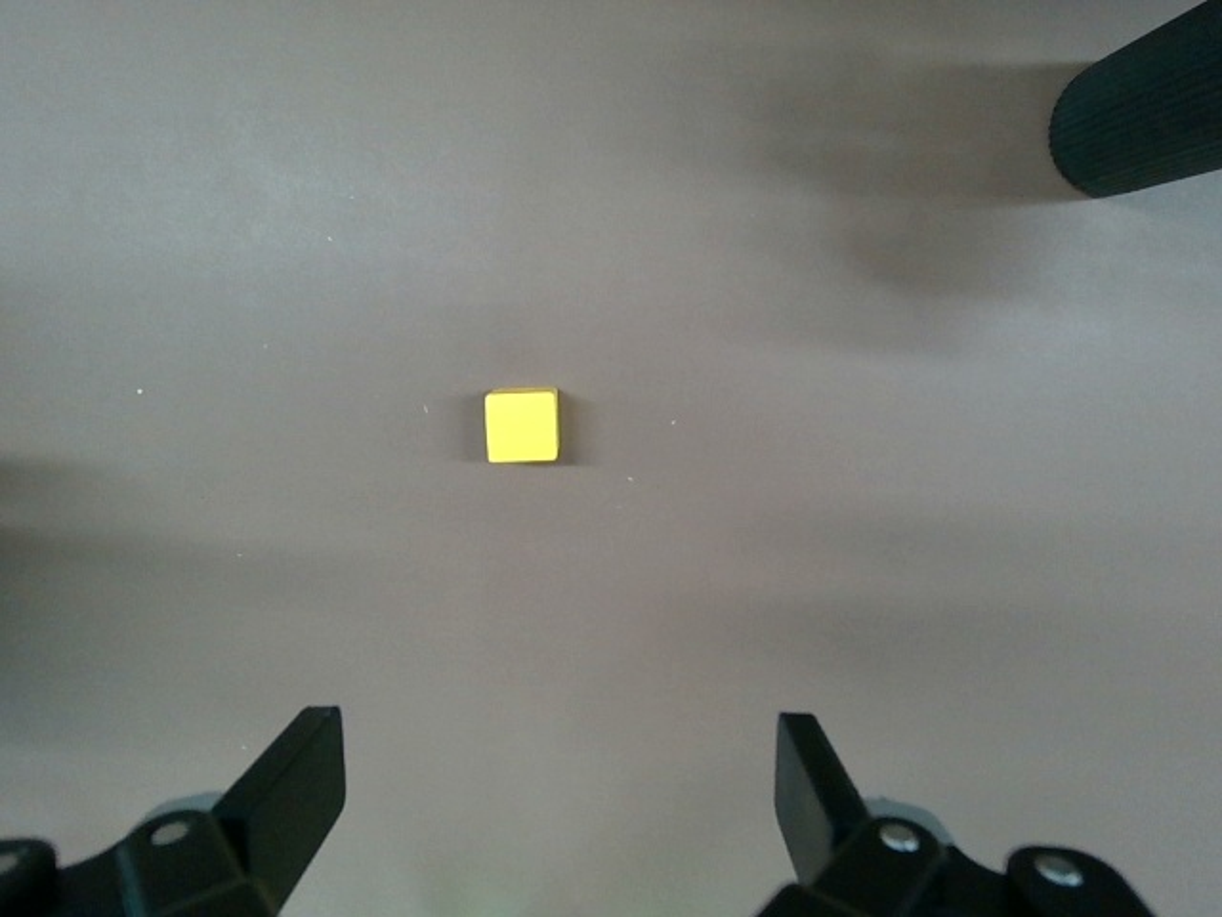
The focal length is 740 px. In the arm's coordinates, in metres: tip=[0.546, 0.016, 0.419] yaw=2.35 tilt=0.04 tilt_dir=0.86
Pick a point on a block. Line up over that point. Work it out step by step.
Block: at (522, 425)
Going straight down, the gripper lands at: (595, 455)
Error right in the image: about -0.050 m
Error up in the image: about 0.030 m
Image right, in the arm's axes = (cos(yaw), sin(yaw)) = (cos(2.35), sin(2.35)) = (-0.703, 0.711)
Image up, in the arm's axes = (-sin(yaw), cos(yaw)) = (-0.711, -0.703)
Move = error right * image right + error up * image up = -0.050 * (-0.703, 0.711) + 0.030 * (-0.711, -0.703) = (0.014, -0.057) m
Target = tip + move = (0.546, 0.016) + (0.014, -0.057) = (0.560, -0.041) m
Distance to move = sqrt(0.014^2 + (-0.057)^2) = 0.059 m
Already lined up (within 0.02 m)? 0.059 >= 0.02, so no
